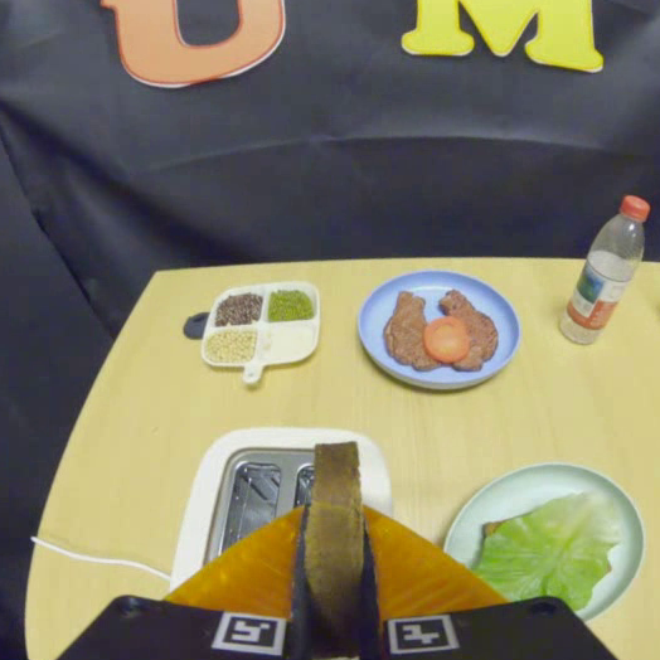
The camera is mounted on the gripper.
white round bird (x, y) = not in the image
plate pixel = (527, 494)
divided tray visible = yes
